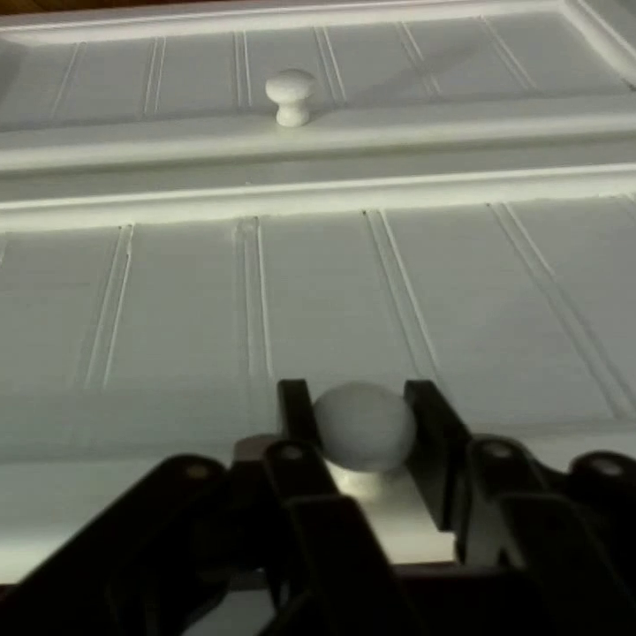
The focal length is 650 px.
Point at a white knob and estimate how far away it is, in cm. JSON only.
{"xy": [291, 94], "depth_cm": 32.0}
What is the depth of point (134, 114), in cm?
37.5
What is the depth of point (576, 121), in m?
0.324
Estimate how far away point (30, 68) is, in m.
0.426
